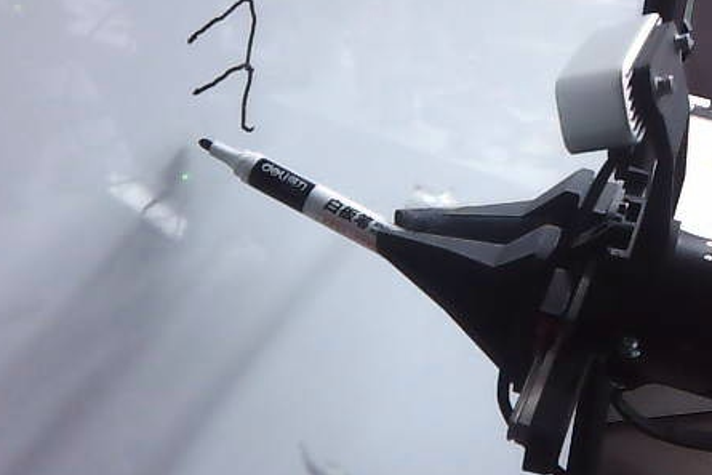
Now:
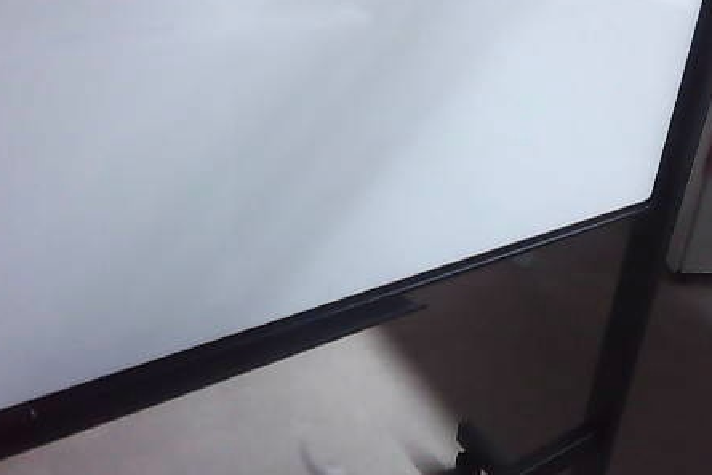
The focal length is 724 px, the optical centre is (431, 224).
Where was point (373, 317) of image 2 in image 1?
out of view
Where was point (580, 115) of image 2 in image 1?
[488, 440]
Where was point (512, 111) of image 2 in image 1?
[417, 468]
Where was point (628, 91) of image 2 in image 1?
hidden
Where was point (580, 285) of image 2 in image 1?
hidden
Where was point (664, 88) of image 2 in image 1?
hidden
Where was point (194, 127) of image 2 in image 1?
out of view
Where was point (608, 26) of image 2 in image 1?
hidden
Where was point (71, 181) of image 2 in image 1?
out of view
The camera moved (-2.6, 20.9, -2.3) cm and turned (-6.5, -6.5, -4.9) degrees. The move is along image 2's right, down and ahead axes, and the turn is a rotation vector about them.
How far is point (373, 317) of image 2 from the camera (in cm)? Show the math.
Same point in image 1: out of view, so can't triangulate
Depth ~ 56.0 cm
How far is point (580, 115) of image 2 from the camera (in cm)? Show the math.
Same point in image 1: (488, 440)
Lens distortion: small
With the camera's turn undone = (488, 440) rotated by (6.5, 6.5, 4.9) degrees = (554, 363)
Parallax in y = 363 - 115 = 248 px
Pixels from centre = 363 - 224 = 139 px
Depth = (focal length * move down - pixels from centre * move ahead) / parallax = (724 * 20.9 - 139 * (-2.3)) / 248 = (15131.6 - (-319.7)) / 248 = 15451.3 / 248 = 62.3 cm
